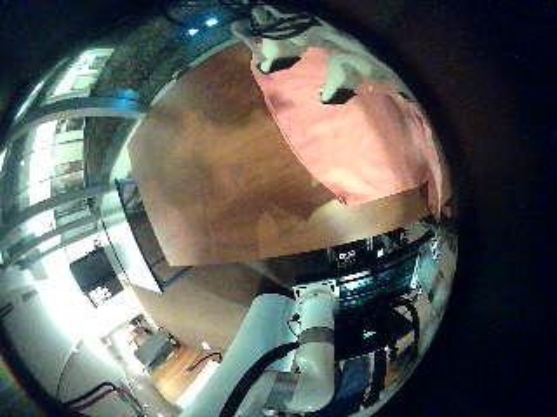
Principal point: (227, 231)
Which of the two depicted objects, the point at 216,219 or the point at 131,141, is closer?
the point at 216,219

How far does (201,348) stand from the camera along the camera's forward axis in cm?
340.9

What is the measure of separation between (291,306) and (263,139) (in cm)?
122.7

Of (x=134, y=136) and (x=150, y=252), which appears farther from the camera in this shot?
(x=150, y=252)

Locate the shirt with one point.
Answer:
(357, 131)

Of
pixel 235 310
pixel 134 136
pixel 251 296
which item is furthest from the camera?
pixel 235 310

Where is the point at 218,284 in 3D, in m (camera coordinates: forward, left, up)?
(1.602, 0.103, -0.682)

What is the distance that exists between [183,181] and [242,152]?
7.43 inches

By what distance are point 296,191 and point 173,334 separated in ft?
21.112

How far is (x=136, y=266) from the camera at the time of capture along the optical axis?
827mm

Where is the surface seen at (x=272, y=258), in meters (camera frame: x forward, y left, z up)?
(1.104, -0.407, -0.238)

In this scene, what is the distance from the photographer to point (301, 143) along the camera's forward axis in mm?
187

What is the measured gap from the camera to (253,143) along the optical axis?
0.236 meters

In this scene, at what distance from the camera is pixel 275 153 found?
224 mm

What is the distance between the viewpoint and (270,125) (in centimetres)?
20.6

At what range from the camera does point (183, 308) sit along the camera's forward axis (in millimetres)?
2487

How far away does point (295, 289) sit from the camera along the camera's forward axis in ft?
1.128

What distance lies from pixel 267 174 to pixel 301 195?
8.2 cm
